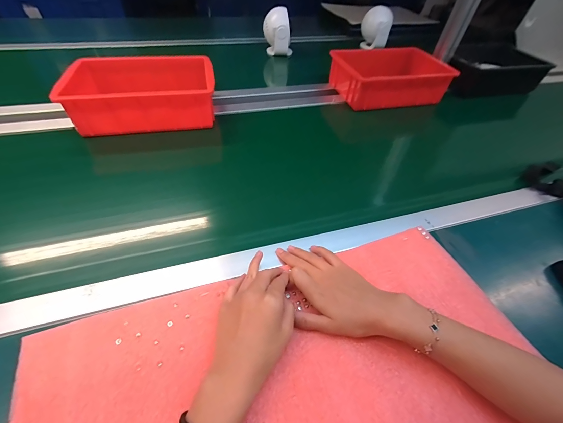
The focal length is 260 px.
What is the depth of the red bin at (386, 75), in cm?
75.1
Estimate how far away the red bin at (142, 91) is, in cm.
59.5
